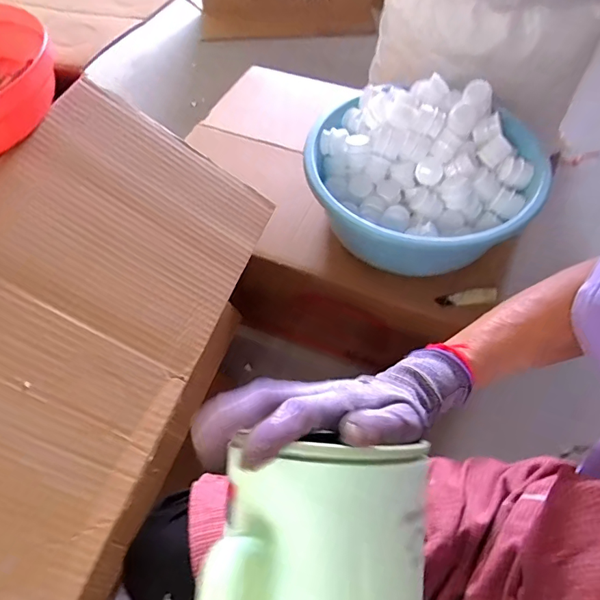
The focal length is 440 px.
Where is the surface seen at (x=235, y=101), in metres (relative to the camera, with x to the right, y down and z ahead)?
(-0.146, -0.445, 1.007)

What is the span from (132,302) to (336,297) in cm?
44.0

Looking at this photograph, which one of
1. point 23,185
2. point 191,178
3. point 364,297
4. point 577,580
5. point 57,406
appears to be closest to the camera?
point 577,580

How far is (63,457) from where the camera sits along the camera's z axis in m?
0.328

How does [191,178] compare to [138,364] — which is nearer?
[138,364]

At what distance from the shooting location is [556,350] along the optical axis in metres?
0.358

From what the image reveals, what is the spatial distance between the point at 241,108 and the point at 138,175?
65.8 cm

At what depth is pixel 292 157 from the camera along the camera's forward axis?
92.3 cm

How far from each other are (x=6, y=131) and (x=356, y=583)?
1.407ft

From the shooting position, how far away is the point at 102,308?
377 mm

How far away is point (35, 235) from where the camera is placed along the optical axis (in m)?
0.365

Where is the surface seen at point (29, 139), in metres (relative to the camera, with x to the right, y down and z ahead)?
(-0.236, -0.140, 0.391)

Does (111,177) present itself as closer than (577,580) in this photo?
No

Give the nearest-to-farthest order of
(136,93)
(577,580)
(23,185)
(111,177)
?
(577,580), (23,185), (111,177), (136,93)

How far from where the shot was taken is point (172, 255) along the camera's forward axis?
424 millimetres

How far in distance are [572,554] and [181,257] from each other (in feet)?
1.291

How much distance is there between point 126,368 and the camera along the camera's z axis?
37.0 cm

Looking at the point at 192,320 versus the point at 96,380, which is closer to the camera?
the point at 96,380

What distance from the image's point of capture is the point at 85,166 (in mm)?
408

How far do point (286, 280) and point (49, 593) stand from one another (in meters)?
0.569

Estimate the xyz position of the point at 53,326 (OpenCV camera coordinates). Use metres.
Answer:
(-0.198, 0.022, 0.353)

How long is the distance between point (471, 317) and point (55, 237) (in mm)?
577

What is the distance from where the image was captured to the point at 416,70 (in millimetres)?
1080
